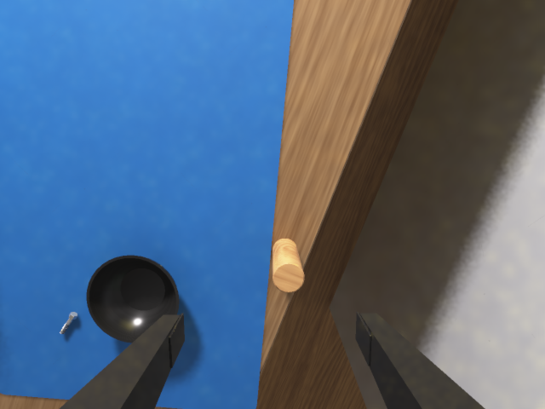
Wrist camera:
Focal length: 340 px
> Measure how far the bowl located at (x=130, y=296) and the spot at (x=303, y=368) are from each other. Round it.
Just about 119 centimetres.
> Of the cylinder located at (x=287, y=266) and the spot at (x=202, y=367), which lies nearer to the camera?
The cylinder located at (x=287, y=266).
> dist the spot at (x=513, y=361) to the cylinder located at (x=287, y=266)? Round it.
approx 42 centimetres
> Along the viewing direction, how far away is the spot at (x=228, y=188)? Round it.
Roughly 38 centimetres from the viewpoint.
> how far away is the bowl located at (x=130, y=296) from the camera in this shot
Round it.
Somewhere near 39 centimetres.
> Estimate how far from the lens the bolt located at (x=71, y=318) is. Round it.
It's about 39 centimetres away.
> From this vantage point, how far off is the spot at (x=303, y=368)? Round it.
About 139 centimetres from the camera.
